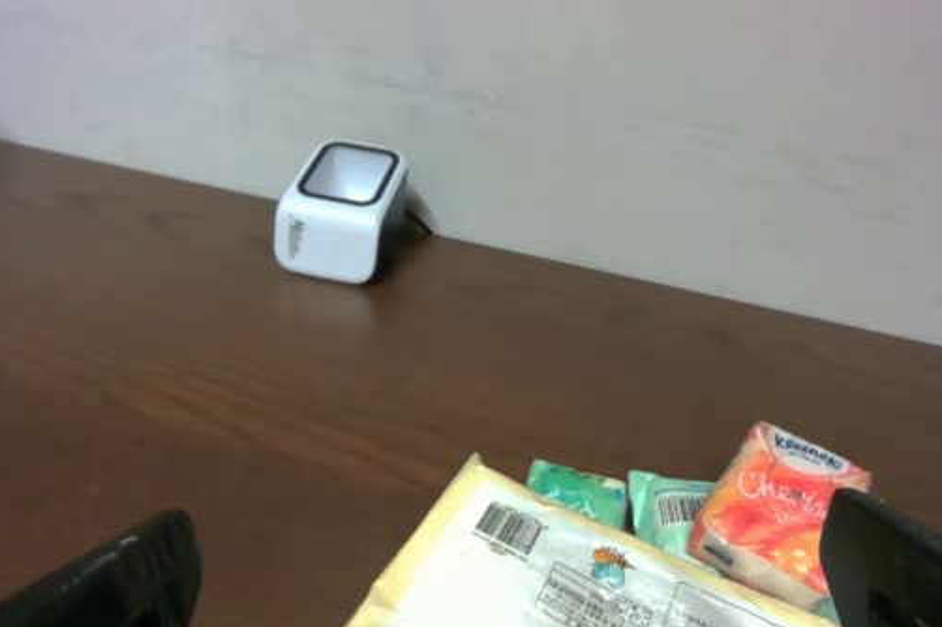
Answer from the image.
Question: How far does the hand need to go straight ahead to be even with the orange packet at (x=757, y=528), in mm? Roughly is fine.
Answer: 118

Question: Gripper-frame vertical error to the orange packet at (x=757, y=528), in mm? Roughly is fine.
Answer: down by 100

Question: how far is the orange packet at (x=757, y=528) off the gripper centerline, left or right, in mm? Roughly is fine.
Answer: right by 102

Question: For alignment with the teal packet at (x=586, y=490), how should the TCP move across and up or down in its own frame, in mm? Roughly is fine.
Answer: right by 42 / down by 123

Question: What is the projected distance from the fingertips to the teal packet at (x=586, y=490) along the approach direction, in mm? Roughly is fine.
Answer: 169

